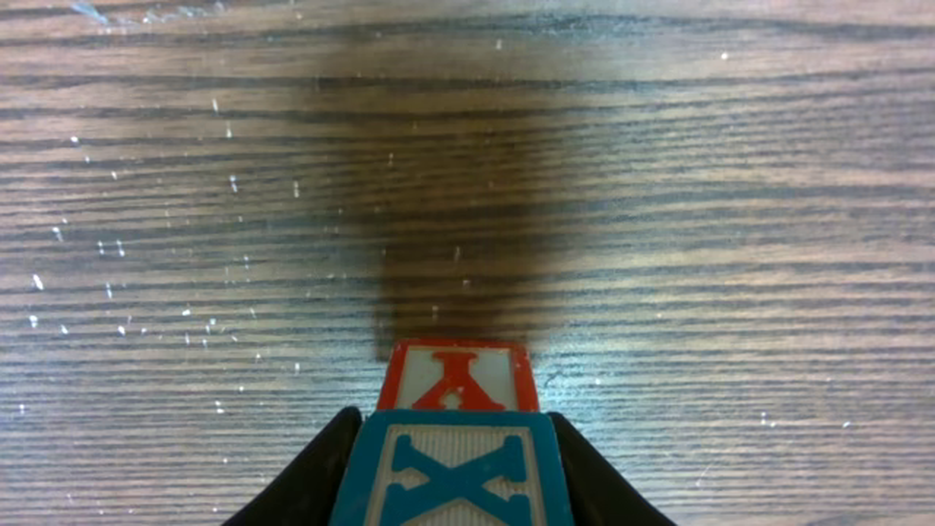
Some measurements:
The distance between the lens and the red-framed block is 9 centimetres.
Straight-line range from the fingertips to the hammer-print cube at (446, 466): 3 centimetres.
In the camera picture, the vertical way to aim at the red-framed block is up.
